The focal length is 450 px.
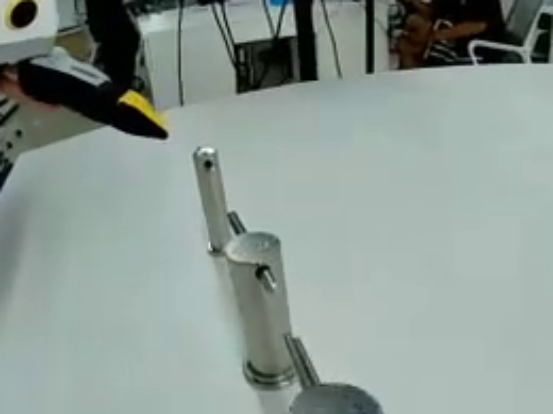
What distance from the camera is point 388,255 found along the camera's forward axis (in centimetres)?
24.8

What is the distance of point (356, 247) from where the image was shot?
258mm

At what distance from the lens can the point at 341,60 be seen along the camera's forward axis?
2.058 m

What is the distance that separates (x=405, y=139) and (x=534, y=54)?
3338 millimetres

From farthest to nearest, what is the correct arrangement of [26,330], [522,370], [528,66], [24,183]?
[528,66] > [24,183] > [26,330] > [522,370]

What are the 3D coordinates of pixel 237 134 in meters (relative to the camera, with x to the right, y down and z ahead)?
(-0.040, -0.073, 0.449)

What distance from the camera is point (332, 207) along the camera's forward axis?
0.990 ft

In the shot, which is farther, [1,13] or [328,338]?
[1,13]

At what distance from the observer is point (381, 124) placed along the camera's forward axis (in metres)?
0.442

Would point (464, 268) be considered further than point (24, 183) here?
No

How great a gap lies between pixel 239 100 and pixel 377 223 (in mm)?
341

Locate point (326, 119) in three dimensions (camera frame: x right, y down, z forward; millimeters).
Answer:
(51, -92, 466)

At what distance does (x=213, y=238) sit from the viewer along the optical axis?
25.9 centimetres

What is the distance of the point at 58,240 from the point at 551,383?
31.7 centimetres

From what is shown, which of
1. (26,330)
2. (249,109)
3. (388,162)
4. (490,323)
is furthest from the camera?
(249,109)

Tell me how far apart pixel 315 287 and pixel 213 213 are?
70 millimetres

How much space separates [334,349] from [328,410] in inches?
4.50

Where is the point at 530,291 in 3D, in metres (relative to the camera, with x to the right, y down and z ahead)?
(0.132, 0.042, 0.206)

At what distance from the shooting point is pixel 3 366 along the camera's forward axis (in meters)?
0.196

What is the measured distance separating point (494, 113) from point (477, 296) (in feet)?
1.087

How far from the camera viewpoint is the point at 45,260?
282 mm

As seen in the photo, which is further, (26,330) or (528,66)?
(528,66)

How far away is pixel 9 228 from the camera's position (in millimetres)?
334
